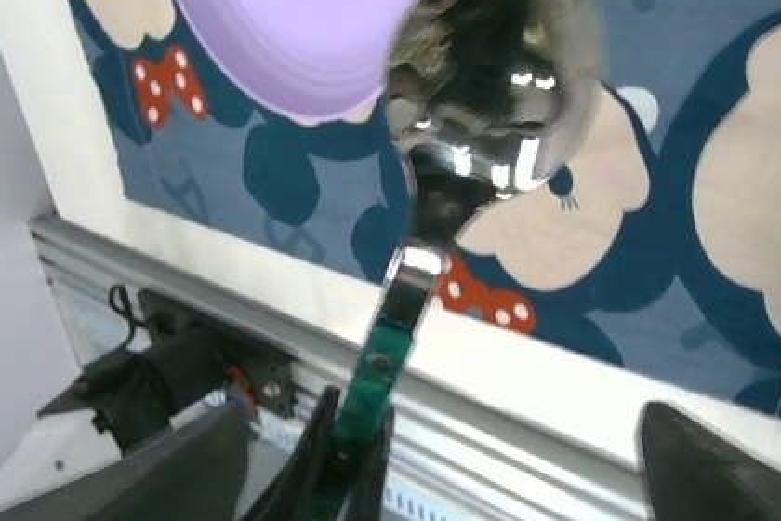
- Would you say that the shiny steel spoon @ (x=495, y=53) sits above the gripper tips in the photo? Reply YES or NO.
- YES.
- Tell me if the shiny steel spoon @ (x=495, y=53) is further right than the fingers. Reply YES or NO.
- YES.
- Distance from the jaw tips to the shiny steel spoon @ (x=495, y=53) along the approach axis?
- Approximately 0.056 meters.
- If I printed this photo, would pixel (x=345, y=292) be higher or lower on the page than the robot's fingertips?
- Higher.
